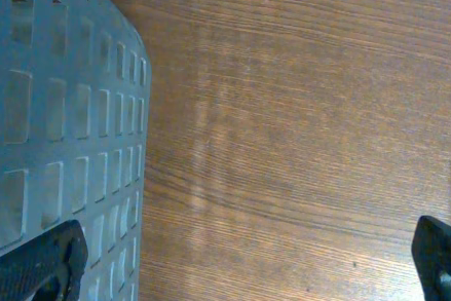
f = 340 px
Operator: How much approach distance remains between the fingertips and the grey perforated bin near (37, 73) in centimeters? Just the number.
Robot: 6.0
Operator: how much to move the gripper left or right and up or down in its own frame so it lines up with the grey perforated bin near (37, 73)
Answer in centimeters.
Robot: left 8.8 / up 2.9
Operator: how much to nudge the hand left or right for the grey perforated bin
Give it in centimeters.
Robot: left 8.8
